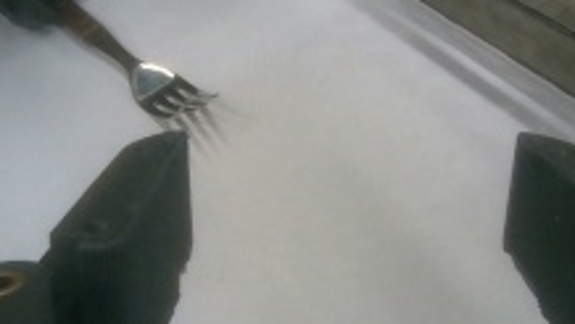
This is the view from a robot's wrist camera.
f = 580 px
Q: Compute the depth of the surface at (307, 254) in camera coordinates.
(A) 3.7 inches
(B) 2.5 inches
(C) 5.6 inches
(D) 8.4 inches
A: (D) 8.4 inches
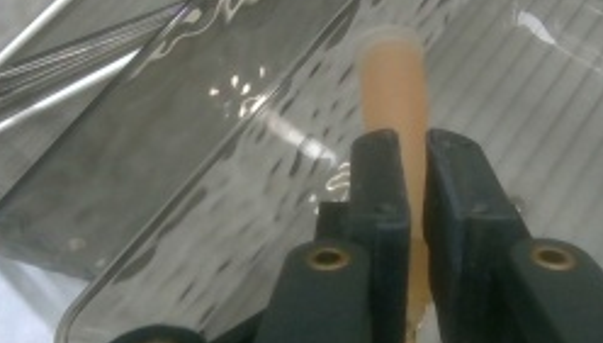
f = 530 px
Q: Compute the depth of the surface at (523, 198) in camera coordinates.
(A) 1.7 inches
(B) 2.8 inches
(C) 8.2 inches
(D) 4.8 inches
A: (C) 8.2 inches
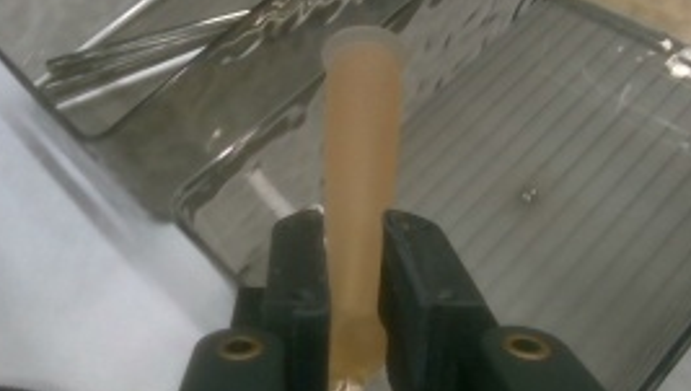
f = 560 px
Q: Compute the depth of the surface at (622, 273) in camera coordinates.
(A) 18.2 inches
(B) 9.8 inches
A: (B) 9.8 inches
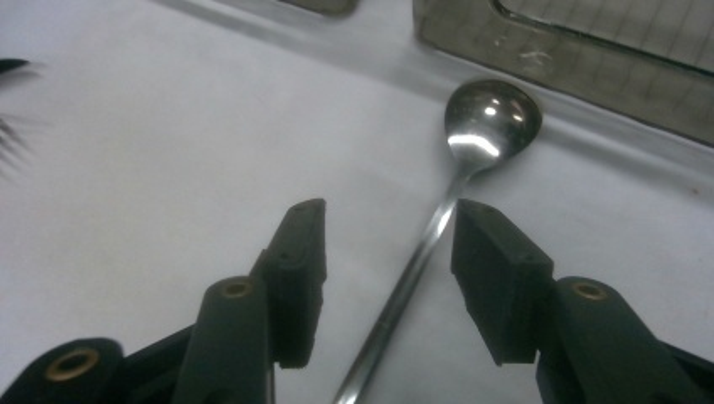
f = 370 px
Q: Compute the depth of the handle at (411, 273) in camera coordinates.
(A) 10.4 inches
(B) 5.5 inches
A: (B) 5.5 inches
